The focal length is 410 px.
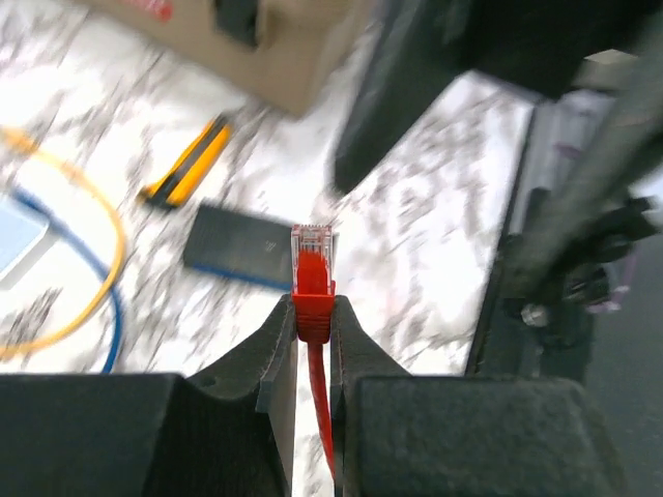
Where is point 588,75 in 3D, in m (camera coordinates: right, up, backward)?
(0.083, 0.058, -0.130)

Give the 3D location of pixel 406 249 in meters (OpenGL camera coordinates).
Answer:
(0.082, 0.005, -0.466)

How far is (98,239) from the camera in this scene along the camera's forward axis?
383 millimetres

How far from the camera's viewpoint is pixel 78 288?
1.180ft

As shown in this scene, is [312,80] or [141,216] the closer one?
[141,216]

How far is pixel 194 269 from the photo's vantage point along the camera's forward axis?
380 mm

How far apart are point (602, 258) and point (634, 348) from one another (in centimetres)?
15.4

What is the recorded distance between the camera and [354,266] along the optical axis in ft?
1.443

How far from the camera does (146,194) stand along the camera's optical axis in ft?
1.303

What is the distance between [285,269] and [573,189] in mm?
320

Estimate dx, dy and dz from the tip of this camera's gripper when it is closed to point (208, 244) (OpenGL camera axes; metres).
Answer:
(-0.111, 0.027, -0.230)

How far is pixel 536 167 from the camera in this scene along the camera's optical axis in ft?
1.888

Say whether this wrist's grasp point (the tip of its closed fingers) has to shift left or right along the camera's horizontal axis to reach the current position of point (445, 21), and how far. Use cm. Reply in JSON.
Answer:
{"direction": "right", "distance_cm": 3.7}

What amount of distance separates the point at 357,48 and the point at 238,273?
1.326ft

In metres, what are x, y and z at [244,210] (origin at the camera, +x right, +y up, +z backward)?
(-0.096, 0.046, -0.434)

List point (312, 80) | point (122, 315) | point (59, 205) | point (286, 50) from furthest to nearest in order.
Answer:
1. point (312, 80)
2. point (286, 50)
3. point (59, 205)
4. point (122, 315)

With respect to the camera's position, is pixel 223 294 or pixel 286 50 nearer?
pixel 223 294

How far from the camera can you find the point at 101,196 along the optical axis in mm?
401

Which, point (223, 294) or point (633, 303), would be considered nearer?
point (223, 294)

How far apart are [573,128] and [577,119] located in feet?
0.085

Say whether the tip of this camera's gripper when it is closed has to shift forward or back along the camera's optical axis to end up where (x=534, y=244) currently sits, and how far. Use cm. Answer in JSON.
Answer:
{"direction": "back", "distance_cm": 6.0}

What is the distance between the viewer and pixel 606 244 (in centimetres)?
39.1

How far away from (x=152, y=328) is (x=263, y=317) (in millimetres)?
99

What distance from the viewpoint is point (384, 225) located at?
1.550ft

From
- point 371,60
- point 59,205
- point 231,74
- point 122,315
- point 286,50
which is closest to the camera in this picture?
point 371,60

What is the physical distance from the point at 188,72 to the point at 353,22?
213 millimetres

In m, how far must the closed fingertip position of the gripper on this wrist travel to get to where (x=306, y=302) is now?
0.021
